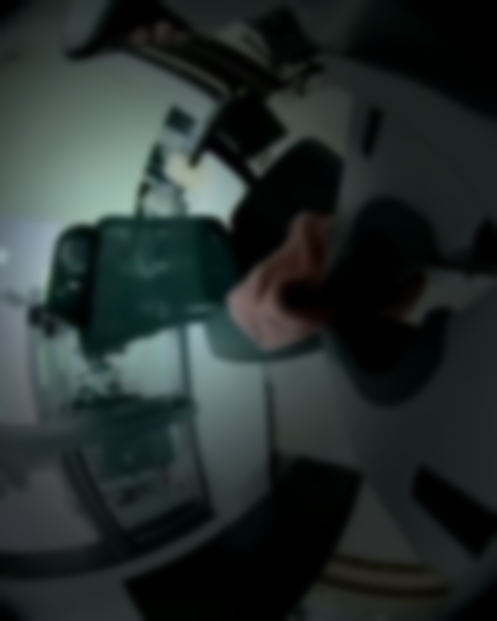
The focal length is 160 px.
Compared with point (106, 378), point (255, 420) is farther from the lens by 10 inches.
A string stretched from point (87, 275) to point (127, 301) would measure 7 inches.
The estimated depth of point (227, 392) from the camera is 32 inches.
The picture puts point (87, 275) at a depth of 16 inches.
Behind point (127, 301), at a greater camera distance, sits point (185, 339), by 17 inches.
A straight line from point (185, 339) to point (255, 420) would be 24 inches long.
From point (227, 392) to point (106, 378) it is 25 inches.
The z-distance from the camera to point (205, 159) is 35 inches.
